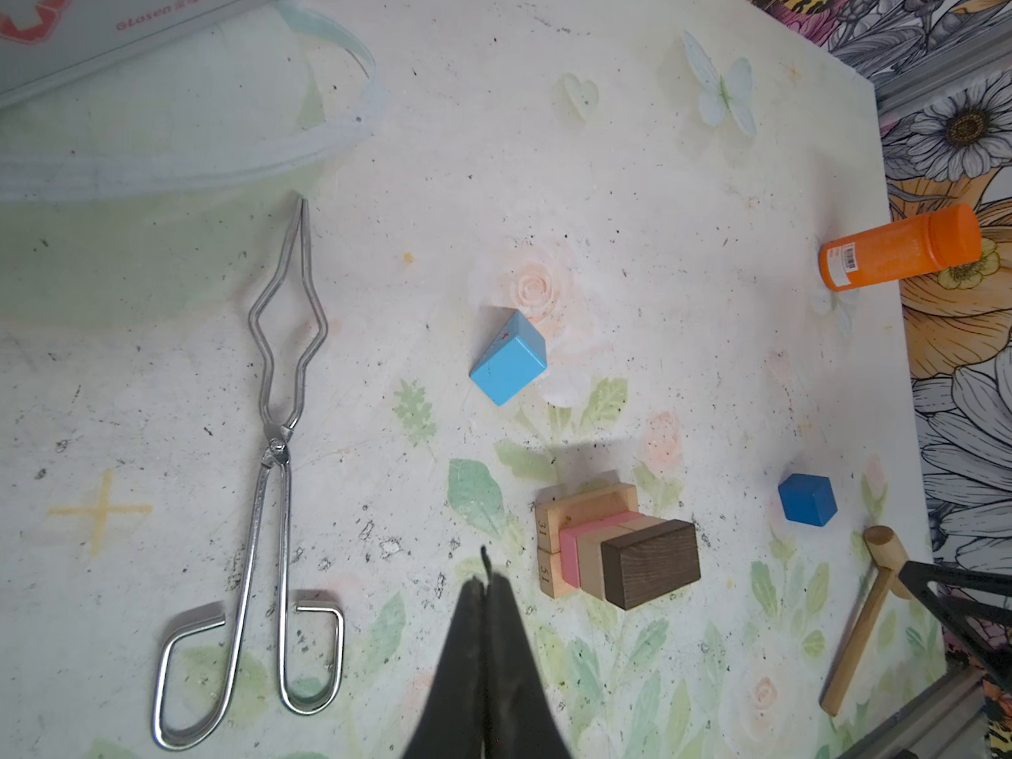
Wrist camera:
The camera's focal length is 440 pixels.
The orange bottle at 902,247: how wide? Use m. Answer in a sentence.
The estimated width of the orange bottle at 902,247 is 0.05 metres.
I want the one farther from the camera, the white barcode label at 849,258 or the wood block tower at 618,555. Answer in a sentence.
As for the white barcode label at 849,258 and the wood block tower at 618,555, the farther away is the white barcode label.
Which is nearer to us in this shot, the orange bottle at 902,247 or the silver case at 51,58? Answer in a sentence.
The nearer to the camera, of the orange bottle at 902,247 and the silver case at 51,58, is the silver case.
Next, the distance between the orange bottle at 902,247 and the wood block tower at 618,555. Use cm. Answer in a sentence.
The Euclidean distance from the orange bottle at 902,247 to the wood block tower at 618,555 measures 42 centimetres.
